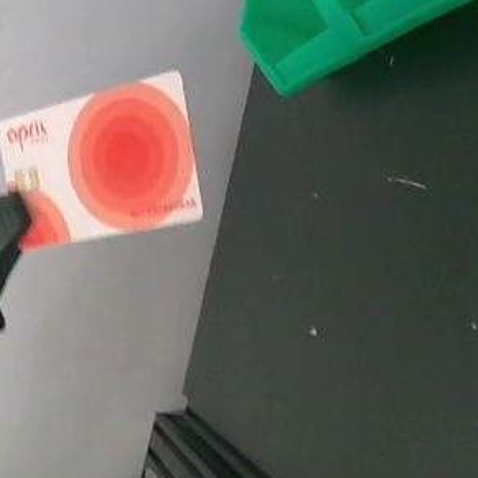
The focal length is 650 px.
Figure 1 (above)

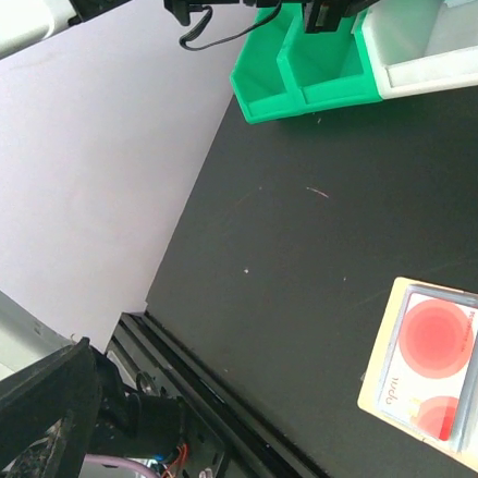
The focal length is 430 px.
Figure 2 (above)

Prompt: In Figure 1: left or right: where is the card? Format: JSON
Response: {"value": "left"}

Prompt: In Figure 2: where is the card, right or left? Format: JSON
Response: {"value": "right"}

